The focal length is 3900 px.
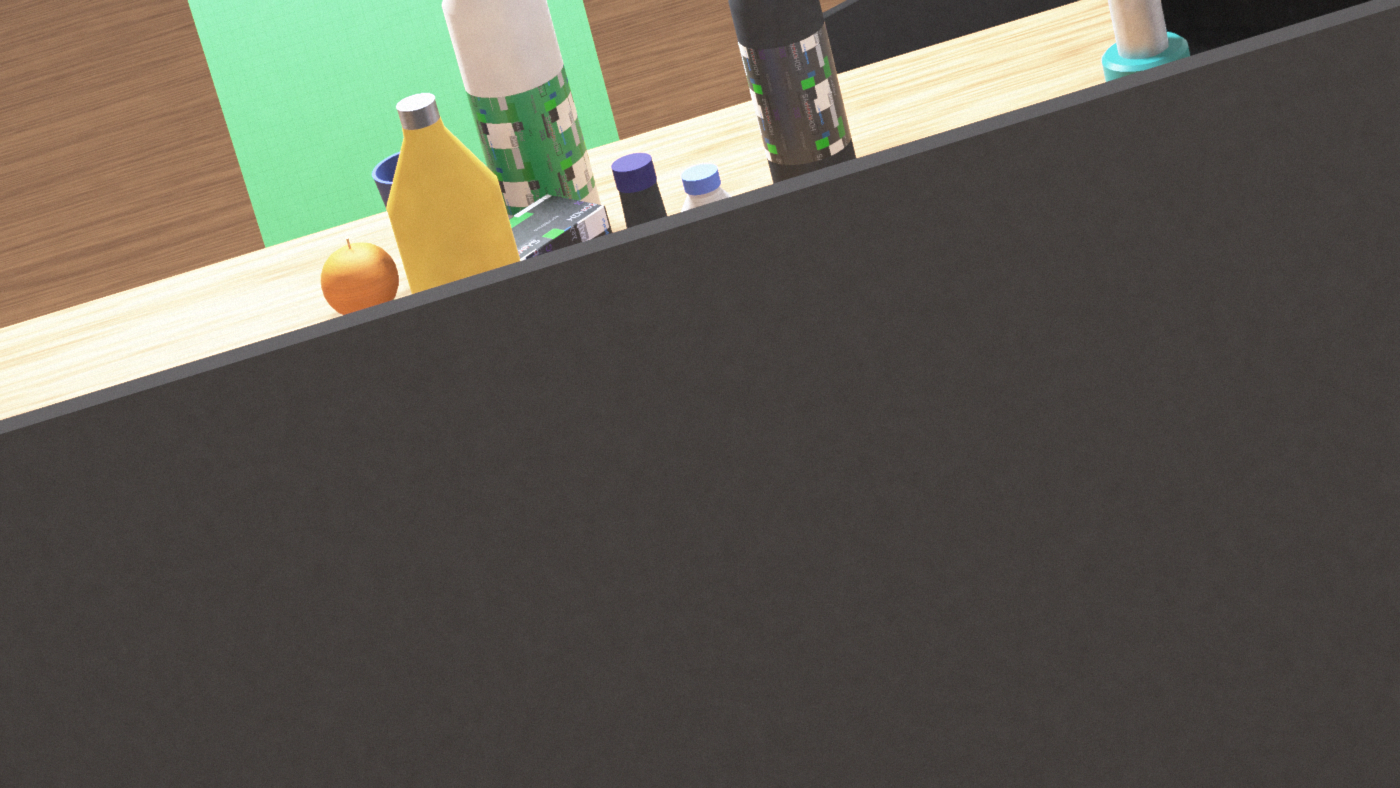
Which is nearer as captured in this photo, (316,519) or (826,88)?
(316,519)

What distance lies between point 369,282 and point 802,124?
39.5 cm

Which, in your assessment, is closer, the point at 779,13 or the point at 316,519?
the point at 316,519

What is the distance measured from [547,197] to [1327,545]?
97.0 cm

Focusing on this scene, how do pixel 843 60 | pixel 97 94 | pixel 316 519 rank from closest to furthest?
1. pixel 316 519
2. pixel 843 60
3. pixel 97 94

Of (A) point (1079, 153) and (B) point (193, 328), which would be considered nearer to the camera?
(A) point (1079, 153)

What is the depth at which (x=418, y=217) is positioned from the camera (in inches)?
116.05

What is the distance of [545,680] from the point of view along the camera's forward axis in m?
2.491

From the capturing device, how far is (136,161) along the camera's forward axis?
250.94 inches

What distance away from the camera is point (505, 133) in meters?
3.356

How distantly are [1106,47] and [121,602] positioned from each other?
1.406 meters

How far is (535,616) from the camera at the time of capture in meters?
2.470

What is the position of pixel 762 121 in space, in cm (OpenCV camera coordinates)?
(5.4, -23.4, 335.7)

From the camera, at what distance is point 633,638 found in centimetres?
249.1

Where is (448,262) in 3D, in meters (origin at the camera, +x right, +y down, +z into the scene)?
(-0.191, -0.100, 2.960)

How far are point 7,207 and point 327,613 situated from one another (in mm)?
4013

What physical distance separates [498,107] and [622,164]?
0.585 meters

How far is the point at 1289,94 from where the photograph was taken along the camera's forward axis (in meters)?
2.431

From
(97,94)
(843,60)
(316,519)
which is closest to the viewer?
(316,519)

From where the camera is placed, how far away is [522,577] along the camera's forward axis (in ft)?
8.060

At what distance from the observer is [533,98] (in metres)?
3.342

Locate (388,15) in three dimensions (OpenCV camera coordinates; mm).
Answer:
(-340, -413, 4262)

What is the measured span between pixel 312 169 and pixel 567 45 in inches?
12.35
